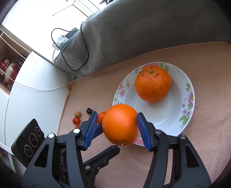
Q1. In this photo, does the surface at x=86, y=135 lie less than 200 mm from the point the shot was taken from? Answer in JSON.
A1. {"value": true}

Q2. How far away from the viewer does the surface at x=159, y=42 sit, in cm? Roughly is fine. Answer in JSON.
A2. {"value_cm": 19}

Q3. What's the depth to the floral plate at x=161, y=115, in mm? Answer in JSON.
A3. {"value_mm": 157}

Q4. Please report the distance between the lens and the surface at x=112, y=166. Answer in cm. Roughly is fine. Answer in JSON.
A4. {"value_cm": 16}

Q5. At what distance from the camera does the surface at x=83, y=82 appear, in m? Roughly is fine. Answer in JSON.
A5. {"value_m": 0.46}

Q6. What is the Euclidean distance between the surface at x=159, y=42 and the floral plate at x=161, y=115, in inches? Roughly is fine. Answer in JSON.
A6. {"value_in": 7}

